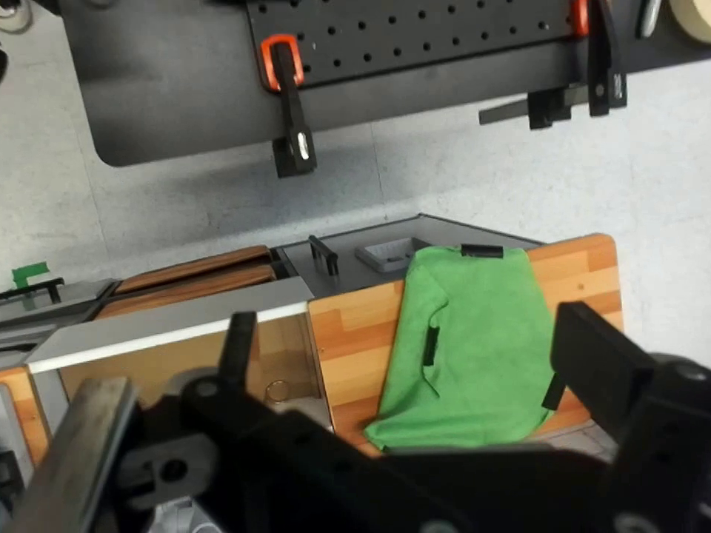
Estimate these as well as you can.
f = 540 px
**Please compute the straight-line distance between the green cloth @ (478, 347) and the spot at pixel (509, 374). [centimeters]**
5.7

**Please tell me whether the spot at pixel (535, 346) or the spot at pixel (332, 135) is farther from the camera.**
spot at pixel (332, 135)

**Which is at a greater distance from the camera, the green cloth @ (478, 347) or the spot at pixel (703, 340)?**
spot at pixel (703, 340)

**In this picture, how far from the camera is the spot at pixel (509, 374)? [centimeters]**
68.0

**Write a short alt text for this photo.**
A robot gripper's view looking down on a cloth spread over a wooden board, beside a dark table with clamps.

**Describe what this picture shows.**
Seen from above, a green cloth with black strips on it lies on a striped wooden surface next to an open-fronted cabinet, with a dark tabletop holding a perforated black panel across a pale floor.

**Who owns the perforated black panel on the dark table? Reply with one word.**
Unknown

